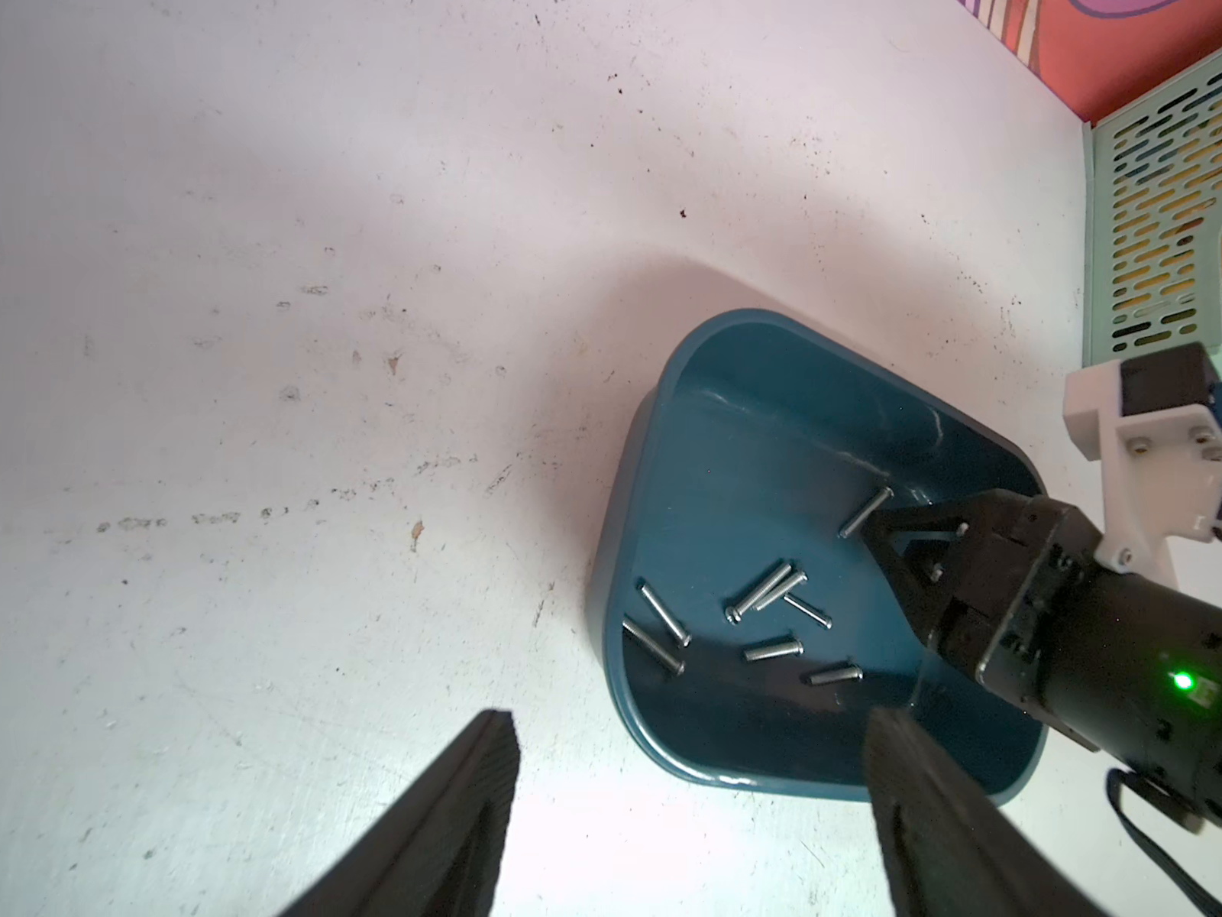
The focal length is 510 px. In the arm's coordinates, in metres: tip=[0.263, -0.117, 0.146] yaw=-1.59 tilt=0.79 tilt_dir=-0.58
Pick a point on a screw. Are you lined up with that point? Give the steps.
Screw: pixel (856, 520)
Going straight down, the gripper lands at: (534, 636)
Error right in the picture ≈ 0.178 m
Error up in the picture ≈ 0.047 m
Picture right, in the arm's axes = (cos(yaw), sin(yaw)) = (cos(-1.59), sin(-1.59)) = (-0.019, -1.000)
Picture up, in the arm's axes = (-sin(yaw), cos(yaw)) = (1.000, -0.019)
Move = error right × picture right + error up × picture up = 0.178 × (-0.019, -1.000) + 0.047 × (1.000, -0.019) = (0.044, -0.179) m
Target = tip + move = (0.263, -0.117) + (0.044, -0.179) = (0.307, -0.296) m
Length of the move = √(0.044² + (-0.179)²) = 0.184 m
Lined up (within 0.02 m)? 0.184 ≥ 0.02, so no
